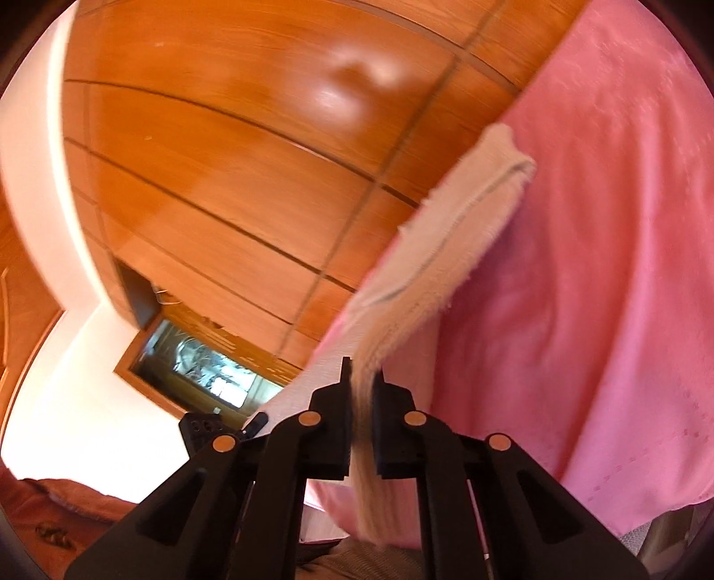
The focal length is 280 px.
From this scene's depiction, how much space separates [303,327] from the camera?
119.6cm

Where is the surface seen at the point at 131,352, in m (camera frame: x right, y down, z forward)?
(-2.418, 0.608, 2.180)

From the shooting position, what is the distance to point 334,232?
82.5 centimetres

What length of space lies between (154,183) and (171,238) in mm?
273

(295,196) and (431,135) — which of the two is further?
(295,196)

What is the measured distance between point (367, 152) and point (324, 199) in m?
0.196

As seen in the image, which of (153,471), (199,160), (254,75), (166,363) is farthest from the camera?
(166,363)

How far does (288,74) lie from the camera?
50.2cm

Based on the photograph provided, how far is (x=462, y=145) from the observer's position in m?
0.528

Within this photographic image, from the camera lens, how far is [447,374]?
0.240 m

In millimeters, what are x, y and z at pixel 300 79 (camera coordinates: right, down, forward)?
(-134, -533, 507)

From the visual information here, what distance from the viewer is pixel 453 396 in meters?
0.218

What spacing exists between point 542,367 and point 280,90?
76.4 cm

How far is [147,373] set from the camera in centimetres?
254.8

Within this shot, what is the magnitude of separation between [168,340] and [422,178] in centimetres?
327.3

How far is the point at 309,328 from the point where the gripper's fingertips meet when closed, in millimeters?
1077

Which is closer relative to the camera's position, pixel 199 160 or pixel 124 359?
pixel 199 160

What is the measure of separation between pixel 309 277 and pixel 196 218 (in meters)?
0.509

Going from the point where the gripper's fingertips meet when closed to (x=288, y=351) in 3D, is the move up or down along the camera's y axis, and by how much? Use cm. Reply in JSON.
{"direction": "down", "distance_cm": 25.0}

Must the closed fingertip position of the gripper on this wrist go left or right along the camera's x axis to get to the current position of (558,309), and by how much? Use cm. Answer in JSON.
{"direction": "right", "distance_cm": 13.3}

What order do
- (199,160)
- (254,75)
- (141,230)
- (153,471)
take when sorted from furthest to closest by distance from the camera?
1. (153,471)
2. (141,230)
3. (199,160)
4. (254,75)

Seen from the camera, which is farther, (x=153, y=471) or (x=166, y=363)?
(x=166, y=363)

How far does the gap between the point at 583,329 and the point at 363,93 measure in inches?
24.89

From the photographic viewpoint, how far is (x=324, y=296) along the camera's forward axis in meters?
1.016

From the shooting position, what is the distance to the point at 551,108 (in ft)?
0.777

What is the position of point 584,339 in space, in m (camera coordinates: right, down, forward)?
(0.132, 0.025, 0.116)

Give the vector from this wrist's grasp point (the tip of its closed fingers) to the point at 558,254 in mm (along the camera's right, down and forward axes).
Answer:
(152, -68, 34)
